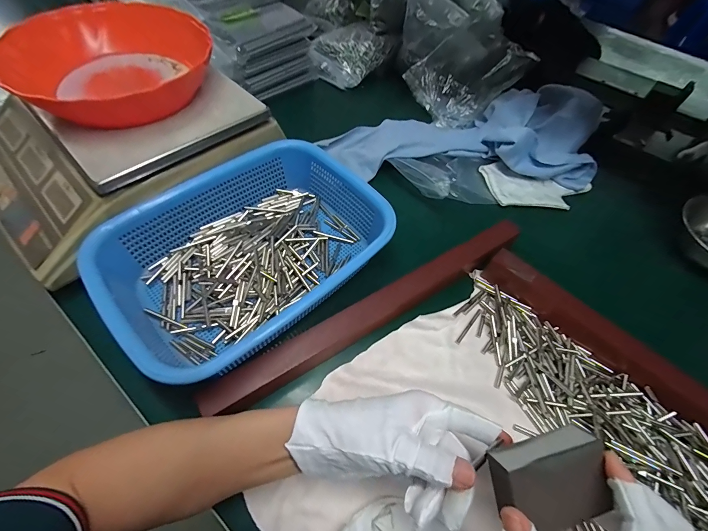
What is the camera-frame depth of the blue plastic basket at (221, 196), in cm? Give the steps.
Edge pixels: (105, 326), (376, 191)
True span across the line of sight ≈ 33.9 cm
Apparent span = sqrt((376 - 105)^2 + (326 - 191)^2) = 303 px
Focal length ≈ 330 px
Depth = focal length * true span / apparent span = 330 * 33.9 / 303 = 36.9 cm
